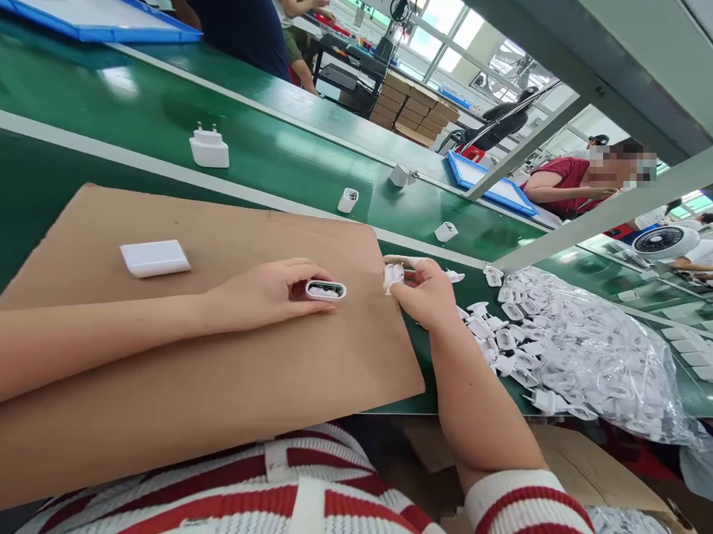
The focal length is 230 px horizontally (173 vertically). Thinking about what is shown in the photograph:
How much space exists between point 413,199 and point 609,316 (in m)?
0.630

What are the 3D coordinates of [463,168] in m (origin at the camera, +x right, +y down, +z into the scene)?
(0.439, -0.532, 0.897)

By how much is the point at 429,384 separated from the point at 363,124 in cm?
111.1

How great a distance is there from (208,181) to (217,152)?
7.8cm

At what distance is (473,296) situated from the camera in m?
0.483

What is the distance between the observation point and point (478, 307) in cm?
40.3

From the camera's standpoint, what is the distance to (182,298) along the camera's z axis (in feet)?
0.726

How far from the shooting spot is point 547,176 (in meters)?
1.030

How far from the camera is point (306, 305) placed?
274 mm

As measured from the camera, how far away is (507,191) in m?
1.089

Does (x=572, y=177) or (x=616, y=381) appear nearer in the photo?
(x=616, y=381)

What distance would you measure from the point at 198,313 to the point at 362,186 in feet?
1.680

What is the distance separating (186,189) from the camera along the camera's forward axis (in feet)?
1.320

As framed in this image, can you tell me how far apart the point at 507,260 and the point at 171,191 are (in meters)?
0.664

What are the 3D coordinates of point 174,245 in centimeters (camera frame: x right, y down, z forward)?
(-19.7, -3.1, 29.2)

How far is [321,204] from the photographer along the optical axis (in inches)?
20.10

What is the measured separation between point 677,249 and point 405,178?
1811 mm

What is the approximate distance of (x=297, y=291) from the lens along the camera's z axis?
316 millimetres

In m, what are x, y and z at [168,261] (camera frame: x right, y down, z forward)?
(-0.192, -0.007, 0.276)
